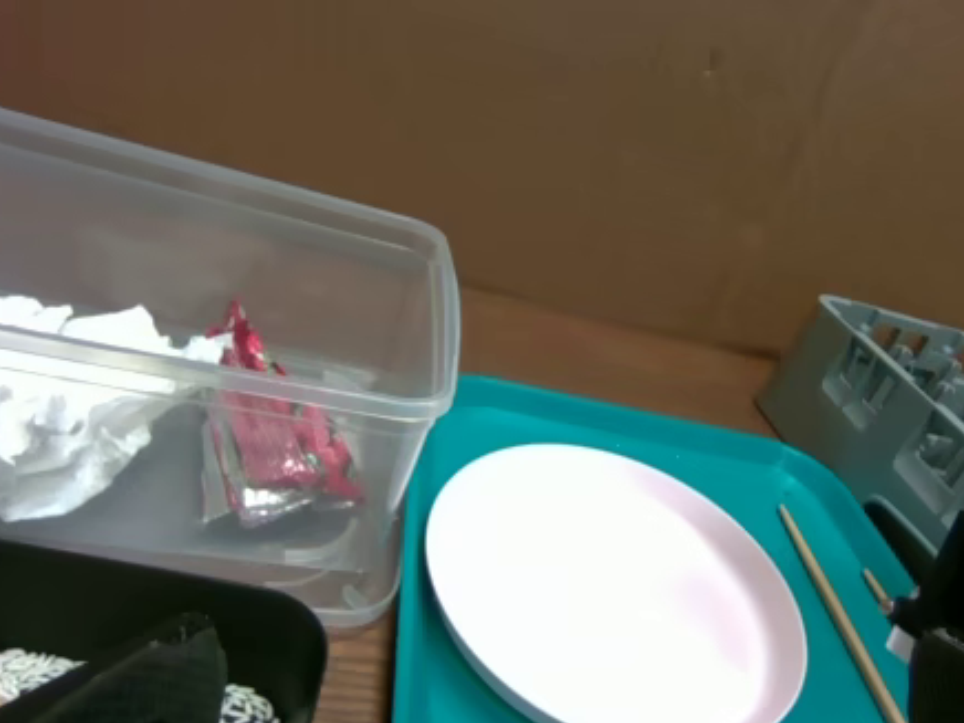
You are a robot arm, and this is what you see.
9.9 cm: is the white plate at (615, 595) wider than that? yes
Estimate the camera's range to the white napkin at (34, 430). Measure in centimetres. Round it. 24 cm
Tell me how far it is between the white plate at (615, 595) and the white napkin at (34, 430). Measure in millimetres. 246 mm
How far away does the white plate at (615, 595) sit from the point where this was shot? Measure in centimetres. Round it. 35 cm
